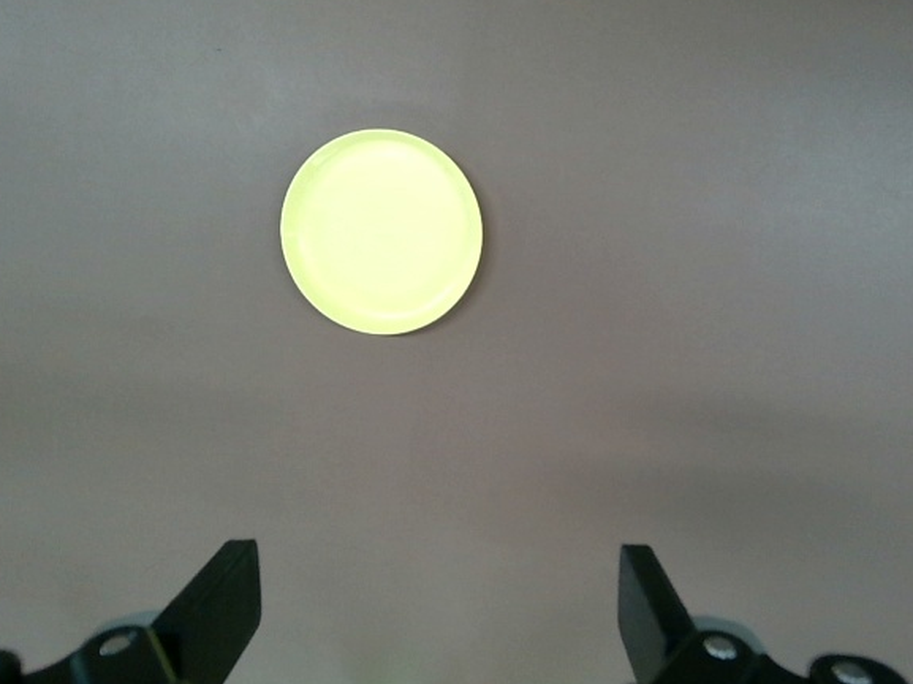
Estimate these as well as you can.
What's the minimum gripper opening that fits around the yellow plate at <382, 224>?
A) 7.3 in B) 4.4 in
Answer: A
